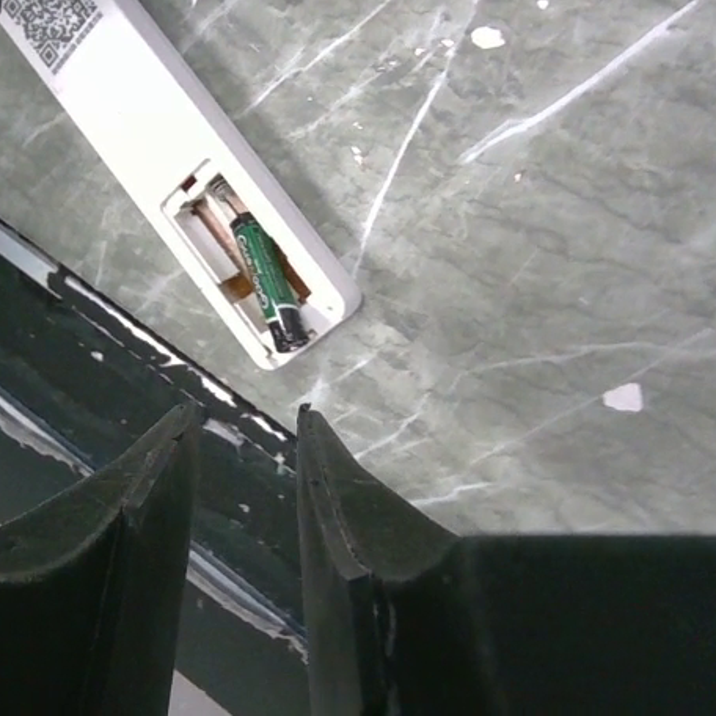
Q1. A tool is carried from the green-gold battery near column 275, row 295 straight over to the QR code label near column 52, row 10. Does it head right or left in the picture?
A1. left

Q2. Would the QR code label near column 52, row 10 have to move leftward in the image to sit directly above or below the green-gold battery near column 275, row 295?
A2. no

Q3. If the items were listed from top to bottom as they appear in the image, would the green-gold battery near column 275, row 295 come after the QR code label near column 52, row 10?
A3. yes

